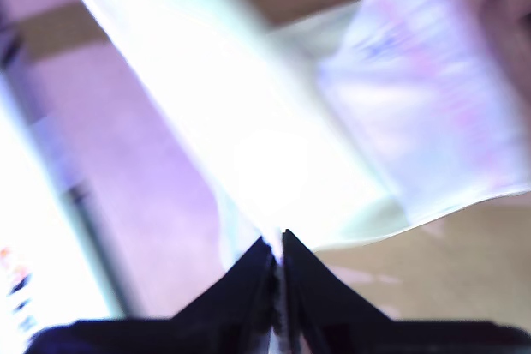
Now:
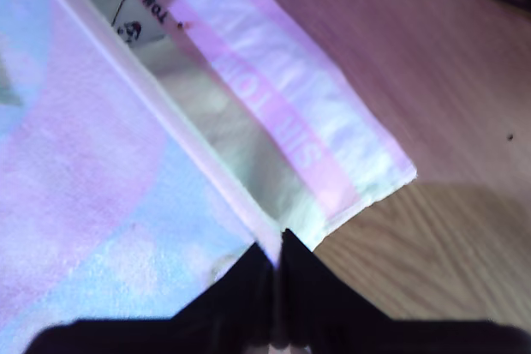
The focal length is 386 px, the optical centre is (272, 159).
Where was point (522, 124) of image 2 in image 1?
out of view
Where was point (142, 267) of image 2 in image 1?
hidden
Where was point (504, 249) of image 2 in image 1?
[526, 295]
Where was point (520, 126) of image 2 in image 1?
out of view
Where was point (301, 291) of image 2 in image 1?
on the gripper
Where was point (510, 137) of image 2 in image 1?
out of view
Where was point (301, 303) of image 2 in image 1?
on the gripper
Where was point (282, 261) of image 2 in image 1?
on the gripper
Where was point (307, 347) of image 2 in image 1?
on the gripper
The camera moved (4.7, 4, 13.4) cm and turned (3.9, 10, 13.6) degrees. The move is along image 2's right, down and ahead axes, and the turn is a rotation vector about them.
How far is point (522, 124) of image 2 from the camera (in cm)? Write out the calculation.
Match in image 1: out of view, so can't triangulate
Depth by eye ≈ 23.1 cm
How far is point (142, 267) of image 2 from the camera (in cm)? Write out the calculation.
Match in image 1: hidden, so can't triangulate
Depth by eye ≈ 19.1 cm
